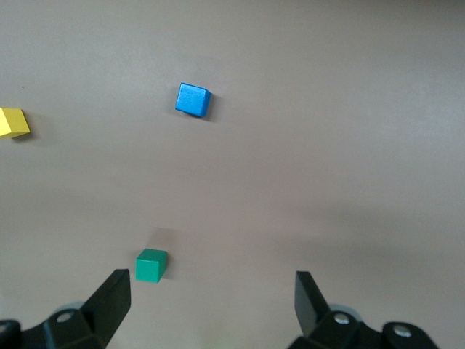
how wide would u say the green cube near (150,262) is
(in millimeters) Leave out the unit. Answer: 63
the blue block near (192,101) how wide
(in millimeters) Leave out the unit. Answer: 56
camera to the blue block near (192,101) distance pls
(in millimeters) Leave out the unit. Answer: 505
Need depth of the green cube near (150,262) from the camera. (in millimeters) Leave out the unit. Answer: 569
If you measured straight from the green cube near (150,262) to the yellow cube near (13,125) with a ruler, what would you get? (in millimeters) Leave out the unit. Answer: 383
